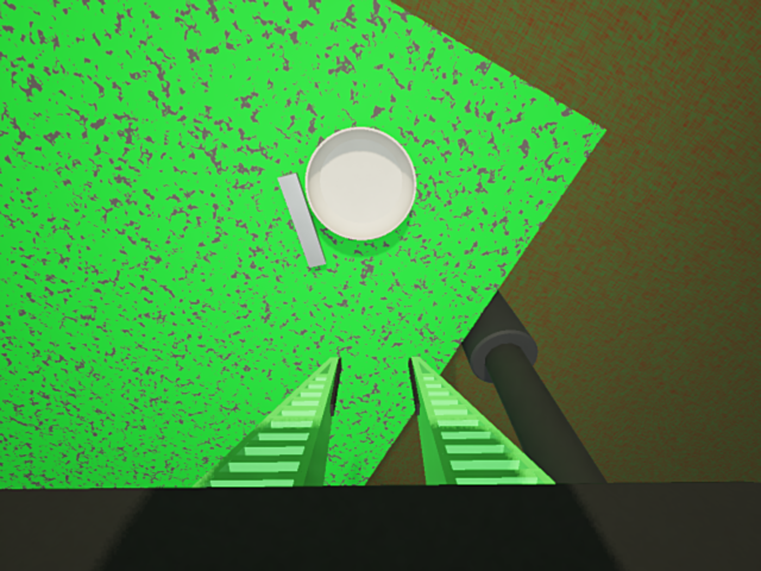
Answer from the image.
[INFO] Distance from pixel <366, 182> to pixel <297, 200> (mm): 74
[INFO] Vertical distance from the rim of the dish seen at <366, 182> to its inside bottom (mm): 21
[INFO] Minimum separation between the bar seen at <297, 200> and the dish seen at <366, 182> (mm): 11
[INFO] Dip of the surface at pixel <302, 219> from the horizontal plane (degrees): 1
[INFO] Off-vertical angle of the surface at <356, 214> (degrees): 90
